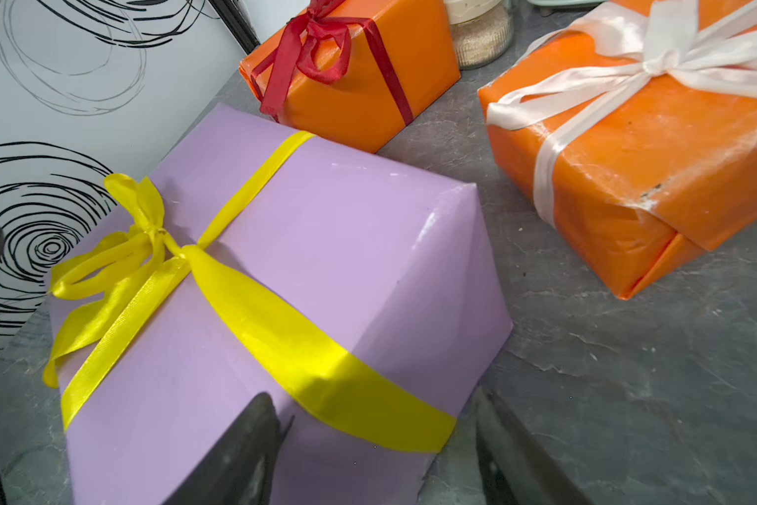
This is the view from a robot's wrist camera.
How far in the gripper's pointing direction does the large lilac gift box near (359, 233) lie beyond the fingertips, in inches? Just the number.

1.8

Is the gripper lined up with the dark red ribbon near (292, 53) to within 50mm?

No

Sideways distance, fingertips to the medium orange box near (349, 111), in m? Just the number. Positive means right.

-0.026

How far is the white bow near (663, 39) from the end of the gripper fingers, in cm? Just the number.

21.4

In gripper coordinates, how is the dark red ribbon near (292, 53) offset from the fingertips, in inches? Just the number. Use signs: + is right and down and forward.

[-2.9, -3.0, 10.2]

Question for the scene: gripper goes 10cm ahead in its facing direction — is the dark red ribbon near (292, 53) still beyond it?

Yes

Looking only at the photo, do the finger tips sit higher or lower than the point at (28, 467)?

Higher

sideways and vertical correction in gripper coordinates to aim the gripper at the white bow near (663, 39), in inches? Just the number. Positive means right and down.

[5.8, -3.5]

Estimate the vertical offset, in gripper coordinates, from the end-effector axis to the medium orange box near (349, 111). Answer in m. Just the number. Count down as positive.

-0.030

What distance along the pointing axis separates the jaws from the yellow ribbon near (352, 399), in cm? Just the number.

0.6

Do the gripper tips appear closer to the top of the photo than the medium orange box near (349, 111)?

No

